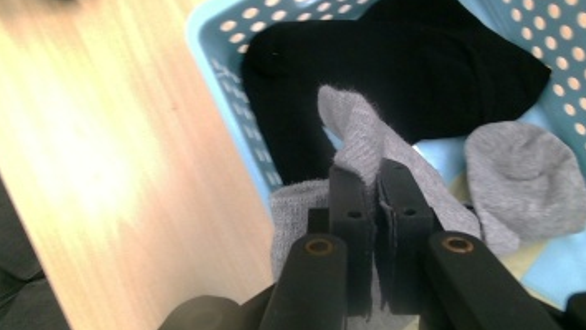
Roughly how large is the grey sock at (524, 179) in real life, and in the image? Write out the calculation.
Real size ≈ 7.9 cm
Edges: (508, 122), (542, 238)
Size in pixels = √((542 − 508)² + (238 − 122)²) = 121 px
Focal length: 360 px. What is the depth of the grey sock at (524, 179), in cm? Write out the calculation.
Distance = focal length × real size / size in pixels = 360 × 7.9 / 121 = 23.5 cm
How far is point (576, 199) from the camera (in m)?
0.224
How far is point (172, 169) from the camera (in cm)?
27.8
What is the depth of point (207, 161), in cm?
27.7
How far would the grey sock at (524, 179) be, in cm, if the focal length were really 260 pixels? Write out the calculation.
Distance = focal length × real size / size in pixels = 260 × 7.9 / 121 = 17.0 cm
